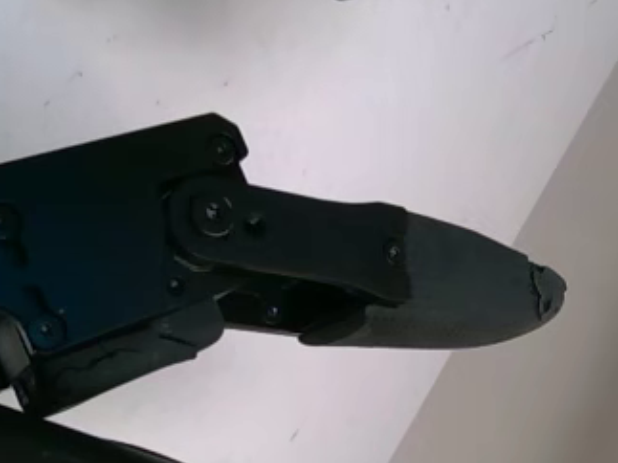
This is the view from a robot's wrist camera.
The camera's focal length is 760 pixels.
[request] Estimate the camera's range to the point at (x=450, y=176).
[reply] 0.552 m
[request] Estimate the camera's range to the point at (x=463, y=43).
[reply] 0.502 m
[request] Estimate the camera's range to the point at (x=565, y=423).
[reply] 0.913 m
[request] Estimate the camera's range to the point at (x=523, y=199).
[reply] 0.700 m
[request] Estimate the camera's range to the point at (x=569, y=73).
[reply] 0.695 m
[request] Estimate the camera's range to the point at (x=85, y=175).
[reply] 0.083 m
